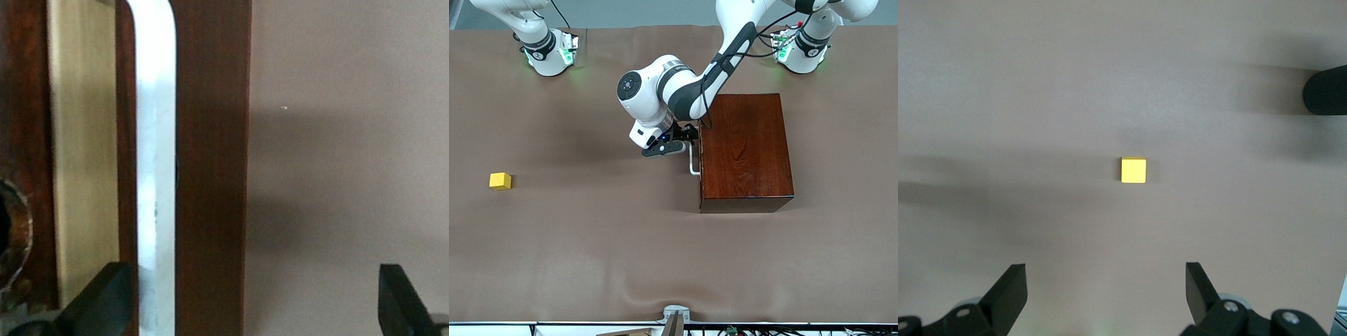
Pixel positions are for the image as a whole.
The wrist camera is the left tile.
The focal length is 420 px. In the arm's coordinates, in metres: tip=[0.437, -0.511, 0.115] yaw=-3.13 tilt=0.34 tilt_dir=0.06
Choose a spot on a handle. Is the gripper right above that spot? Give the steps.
Handle: at (155, 166)
Where the gripper would land: (327, 200)
Gap right in the picture ~ -0.020 m
Gap up in the picture ~ 0.052 m
Picture right, in the arm's axes = (cos(yaw), sin(yaw)) = (cos(-3.13), sin(-3.13)) = (-1.000, -0.012)
Picture up, in the arm's axes = (-sin(yaw), cos(yaw)) = (0.012, -1.000)
Move = gap right * picture right + gap up * picture up = -0.020 * (-1.000, -0.012) + 0.052 * (0.012, -1.000) = (0.021, -0.052) m
Goal = tip + move = (0.437, -0.511) + (0.021, -0.052) = (0.458, -0.563) m
Length of the move = sqrt(0.021**2 + (-0.052)**2) = 0.056 m
Lined up (within 0.02 m)? 0.056 >= 0.02, so no
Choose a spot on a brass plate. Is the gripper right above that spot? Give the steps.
Brass plate: at (82, 101)
Where the gripper would land: (327, 200)
Gap right in the picture ~ -0.048 m
Gap up in the picture ~ 0.074 m
Picture right, in the arm's axes = (cos(yaw), sin(yaw)) = (cos(-3.13), sin(-3.13)) = (-1.000, -0.012)
Picture up, in the arm's axes = (-sin(yaw), cos(yaw)) = (0.012, -1.000)
Move = gap right * picture right + gap up * picture up = -0.048 * (-1.000, -0.012) + 0.074 * (0.012, -1.000) = (0.049, -0.073) m
Goal = tip + move = (0.437, -0.511) + (0.049, -0.073) = (0.486, -0.584) m
Length of the move = sqrt(0.049**2 + (-0.073)**2) = 0.088 m
Lined up (within 0.02 m)? 0.088 >= 0.02, so no
